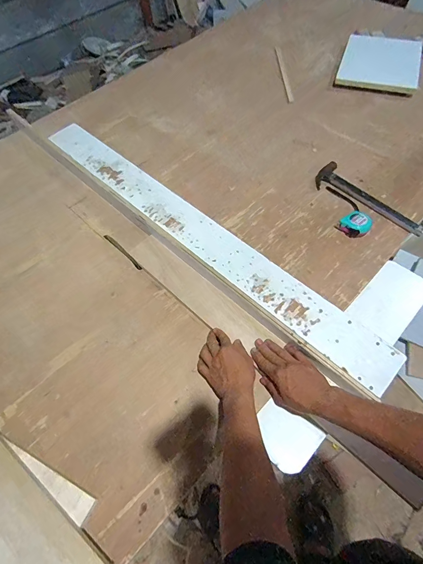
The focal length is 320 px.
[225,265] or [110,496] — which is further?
[225,265]

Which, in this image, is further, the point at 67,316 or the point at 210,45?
the point at 210,45

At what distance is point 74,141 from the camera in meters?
1.02

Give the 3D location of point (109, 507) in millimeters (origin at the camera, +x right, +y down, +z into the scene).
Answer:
(-175, 388, 546)

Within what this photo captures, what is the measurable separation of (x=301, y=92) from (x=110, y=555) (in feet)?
4.50

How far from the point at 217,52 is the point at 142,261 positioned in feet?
3.28

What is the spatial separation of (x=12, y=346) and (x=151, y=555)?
0.93 m

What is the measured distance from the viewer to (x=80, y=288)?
2.560ft

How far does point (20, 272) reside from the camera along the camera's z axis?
819 mm

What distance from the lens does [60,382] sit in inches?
26.24

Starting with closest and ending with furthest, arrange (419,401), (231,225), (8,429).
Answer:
(8,429) < (231,225) < (419,401)

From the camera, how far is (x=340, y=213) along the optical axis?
85.2 centimetres

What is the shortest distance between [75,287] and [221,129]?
28.20 inches

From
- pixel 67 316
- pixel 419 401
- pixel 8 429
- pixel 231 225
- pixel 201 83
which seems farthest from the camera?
pixel 419 401

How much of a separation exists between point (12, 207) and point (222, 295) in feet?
2.23

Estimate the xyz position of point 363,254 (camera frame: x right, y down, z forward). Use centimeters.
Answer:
(37.6, -6.7, 78.8)

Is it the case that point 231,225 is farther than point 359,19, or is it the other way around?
point 359,19

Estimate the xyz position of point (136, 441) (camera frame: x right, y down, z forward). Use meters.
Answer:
(-0.142, 0.302, 0.603)

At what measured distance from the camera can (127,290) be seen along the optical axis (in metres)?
0.77

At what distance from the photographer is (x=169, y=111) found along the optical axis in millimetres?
1106

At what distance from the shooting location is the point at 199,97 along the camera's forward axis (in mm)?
1142

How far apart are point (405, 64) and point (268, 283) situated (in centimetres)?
100.4

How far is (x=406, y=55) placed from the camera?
110.5cm
